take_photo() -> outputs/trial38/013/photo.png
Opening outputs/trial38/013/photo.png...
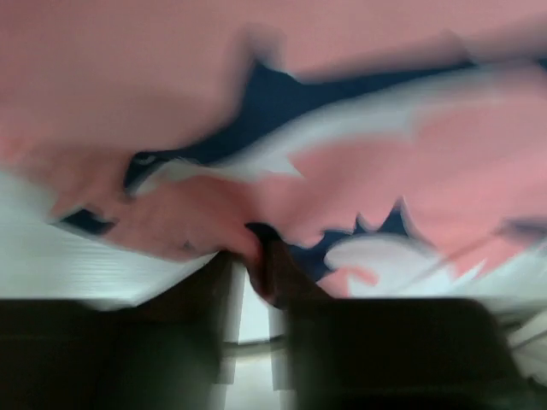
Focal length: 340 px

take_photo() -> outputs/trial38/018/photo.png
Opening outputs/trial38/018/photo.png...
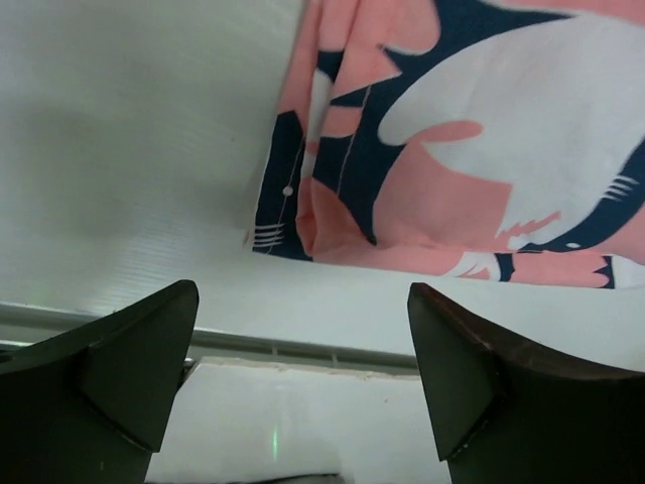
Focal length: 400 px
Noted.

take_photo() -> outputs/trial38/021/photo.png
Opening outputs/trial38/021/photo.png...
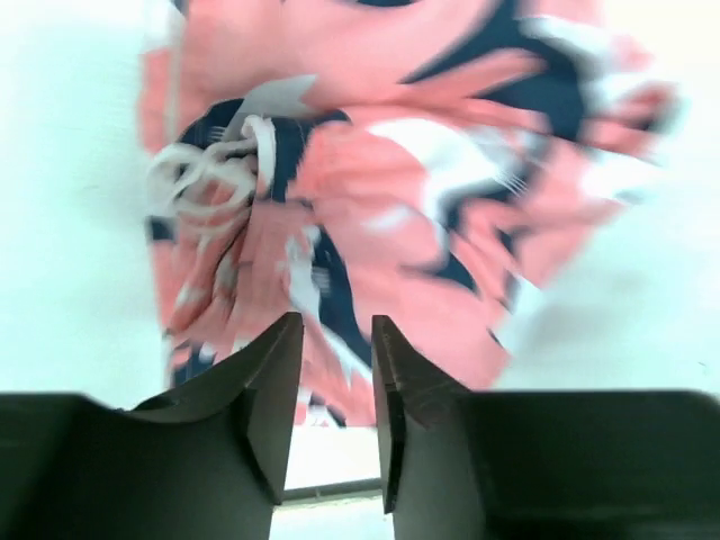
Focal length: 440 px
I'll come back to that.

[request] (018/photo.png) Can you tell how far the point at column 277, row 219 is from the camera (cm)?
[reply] 16.4 cm
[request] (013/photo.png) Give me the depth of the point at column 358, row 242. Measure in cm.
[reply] 19.2 cm
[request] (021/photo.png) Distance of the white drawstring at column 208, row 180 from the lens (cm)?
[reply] 22.4 cm
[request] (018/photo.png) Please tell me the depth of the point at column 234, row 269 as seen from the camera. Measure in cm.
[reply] 19.4 cm
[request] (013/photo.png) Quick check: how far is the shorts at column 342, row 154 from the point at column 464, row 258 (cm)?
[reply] 19.8 cm
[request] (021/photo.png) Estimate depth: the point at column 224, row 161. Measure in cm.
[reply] 22.0 cm
